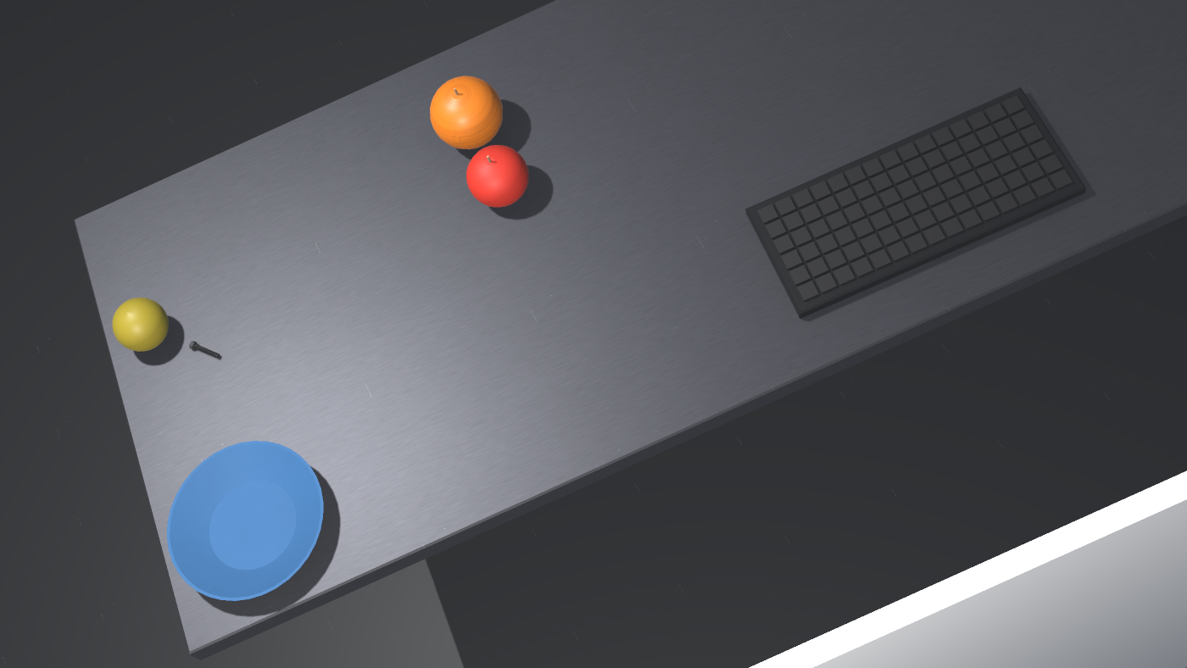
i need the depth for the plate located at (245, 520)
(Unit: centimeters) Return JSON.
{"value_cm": 146}
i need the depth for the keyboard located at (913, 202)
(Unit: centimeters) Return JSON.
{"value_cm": 145}
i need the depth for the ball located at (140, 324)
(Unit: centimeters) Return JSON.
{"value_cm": 152}
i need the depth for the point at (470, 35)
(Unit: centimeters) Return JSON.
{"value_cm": 274}
